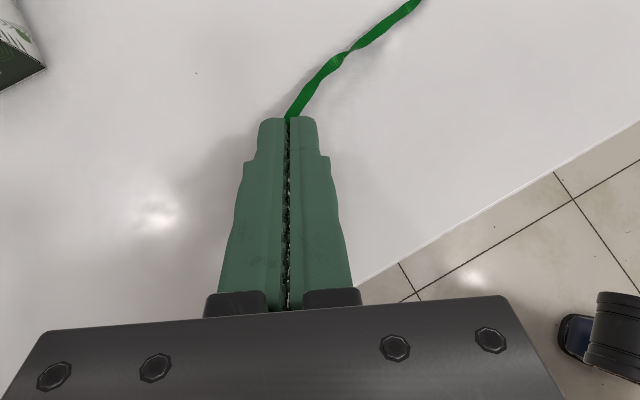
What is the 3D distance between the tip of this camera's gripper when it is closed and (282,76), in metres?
0.056

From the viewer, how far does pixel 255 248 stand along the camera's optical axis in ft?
0.300

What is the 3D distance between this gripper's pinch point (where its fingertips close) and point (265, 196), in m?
0.062

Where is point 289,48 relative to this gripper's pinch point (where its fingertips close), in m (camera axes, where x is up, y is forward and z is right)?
(0.056, 0.043, -0.003)

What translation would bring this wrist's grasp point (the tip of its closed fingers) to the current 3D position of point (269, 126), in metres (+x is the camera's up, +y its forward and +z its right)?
(0.001, -0.014, -0.007)

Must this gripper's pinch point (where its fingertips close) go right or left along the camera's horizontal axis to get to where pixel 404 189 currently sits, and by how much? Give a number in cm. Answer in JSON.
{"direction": "right", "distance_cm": 5.8}

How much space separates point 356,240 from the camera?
0.187m

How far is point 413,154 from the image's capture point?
0.194m

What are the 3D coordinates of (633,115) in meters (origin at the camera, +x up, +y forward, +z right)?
(0.044, 0.194, 0.165)

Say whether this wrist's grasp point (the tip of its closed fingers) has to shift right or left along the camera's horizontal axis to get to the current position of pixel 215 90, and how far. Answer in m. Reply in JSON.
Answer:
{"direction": "left", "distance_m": 0.044}

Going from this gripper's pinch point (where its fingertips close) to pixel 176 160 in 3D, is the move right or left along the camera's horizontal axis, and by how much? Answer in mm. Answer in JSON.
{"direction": "left", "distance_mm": 63}

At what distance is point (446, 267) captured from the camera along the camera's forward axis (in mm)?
883

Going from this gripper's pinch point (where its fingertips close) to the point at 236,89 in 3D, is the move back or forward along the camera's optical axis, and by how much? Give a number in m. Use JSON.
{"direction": "forward", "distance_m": 0.039}

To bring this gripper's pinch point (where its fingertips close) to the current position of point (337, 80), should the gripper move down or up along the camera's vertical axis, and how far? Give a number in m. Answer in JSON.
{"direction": "up", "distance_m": 0.037}

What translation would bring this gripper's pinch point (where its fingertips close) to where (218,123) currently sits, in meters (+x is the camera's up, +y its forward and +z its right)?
(0.012, 0.036, -0.042)

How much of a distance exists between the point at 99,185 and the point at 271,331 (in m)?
0.178

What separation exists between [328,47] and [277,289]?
0.164m

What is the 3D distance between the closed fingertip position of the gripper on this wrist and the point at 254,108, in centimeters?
4.8

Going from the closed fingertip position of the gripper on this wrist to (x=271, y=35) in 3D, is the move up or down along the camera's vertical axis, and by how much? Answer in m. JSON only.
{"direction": "up", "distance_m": 0.064}

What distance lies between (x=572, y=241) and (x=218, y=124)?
0.960 m
